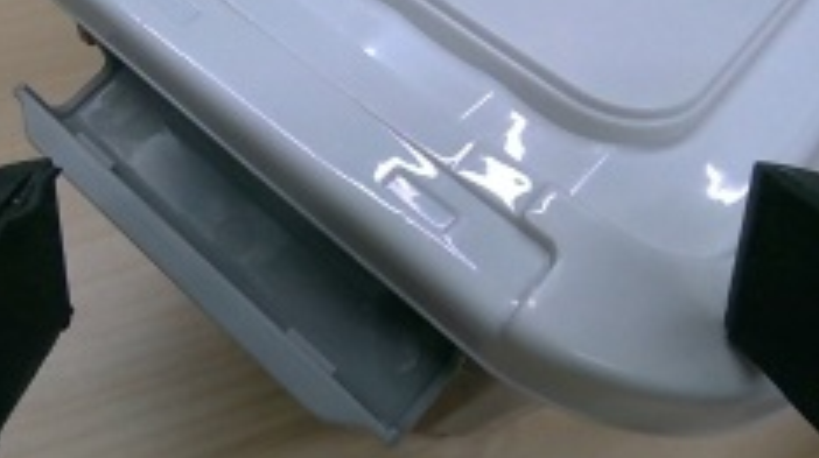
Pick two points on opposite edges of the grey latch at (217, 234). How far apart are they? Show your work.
True size ~ 8.6 cm
Opposite edges: (67, 102), (425, 416)
Size in the image = sqrt((425 - 67)**2 + (416 - 102)**2) = 476 px
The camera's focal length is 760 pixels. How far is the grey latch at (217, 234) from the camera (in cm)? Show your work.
Distance = focal length * true size / size in the image = 760 * 8.6 / 476 = 13.7 cm
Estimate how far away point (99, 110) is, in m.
0.145
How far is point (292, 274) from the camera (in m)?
0.129
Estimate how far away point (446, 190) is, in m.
0.109
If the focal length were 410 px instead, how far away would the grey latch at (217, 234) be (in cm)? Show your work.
Distance = focal length * true size / size in the image = 410 * 8.6 / 476 = 7.4 cm
